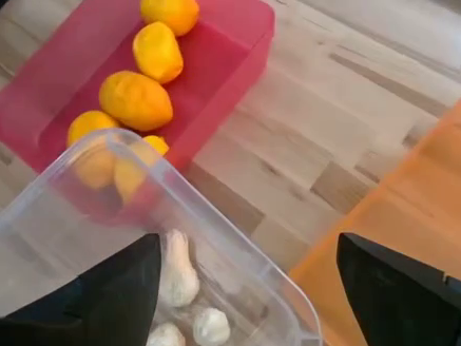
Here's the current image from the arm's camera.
between the garlic bulb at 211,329 and the yellow lemon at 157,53, the one farther from the fingertips is the yellow lemon.
from the camera's view, the garlic bulb is, relative to the shallow orange plastic bin at 460,209, on the left.
Vertical direction in the photo, the shallow orange plastic bin at 460,209 to the garlic bulb: down.
